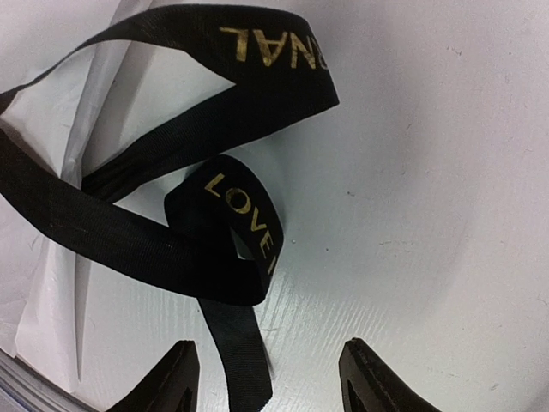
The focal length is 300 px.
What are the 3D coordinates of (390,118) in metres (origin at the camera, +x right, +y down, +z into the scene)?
(0.048, -0.035, 0.106)

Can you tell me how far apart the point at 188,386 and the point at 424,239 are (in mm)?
109

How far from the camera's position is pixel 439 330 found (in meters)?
0.121

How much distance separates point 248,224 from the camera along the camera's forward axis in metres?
0.107

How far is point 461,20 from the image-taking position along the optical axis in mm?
91

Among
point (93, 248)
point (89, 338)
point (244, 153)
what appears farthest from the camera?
point (89, 338)

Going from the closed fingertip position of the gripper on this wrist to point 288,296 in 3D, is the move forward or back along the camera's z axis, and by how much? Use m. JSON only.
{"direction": "forward", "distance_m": 0.034}

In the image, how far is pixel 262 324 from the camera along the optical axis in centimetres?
13.3

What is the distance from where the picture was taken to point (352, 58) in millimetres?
104

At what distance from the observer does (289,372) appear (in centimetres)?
13.8

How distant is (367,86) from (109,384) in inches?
9.52

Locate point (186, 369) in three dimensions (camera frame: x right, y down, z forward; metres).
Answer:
(-0.028, 0.055, 0.087)

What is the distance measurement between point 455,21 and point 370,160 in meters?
0.076

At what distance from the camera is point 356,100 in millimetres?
107

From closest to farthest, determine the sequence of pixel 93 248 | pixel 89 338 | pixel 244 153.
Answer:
1. pixel 93 248
2. pixel 244 153
3. pixel 89 338

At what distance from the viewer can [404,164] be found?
0.109 m

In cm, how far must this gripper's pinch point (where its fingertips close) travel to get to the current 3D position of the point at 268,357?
5.0

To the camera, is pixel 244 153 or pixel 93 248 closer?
pixel 93 248

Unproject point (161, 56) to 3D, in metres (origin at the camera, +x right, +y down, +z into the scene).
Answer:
(-0.047, -0.067, 0.114)

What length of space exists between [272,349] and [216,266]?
6.0cm

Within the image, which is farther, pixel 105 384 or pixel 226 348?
pixel 105 384

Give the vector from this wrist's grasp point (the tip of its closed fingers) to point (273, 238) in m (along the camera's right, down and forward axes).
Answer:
(0.000, -0.039, 0.021)

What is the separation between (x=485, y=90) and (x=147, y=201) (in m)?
0.159

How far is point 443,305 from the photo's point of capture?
118 mm

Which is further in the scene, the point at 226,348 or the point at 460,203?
the point at 226,348

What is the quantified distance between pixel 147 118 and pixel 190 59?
32 mm

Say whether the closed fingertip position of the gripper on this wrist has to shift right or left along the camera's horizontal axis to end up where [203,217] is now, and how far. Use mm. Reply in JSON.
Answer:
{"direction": "left", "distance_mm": 26}
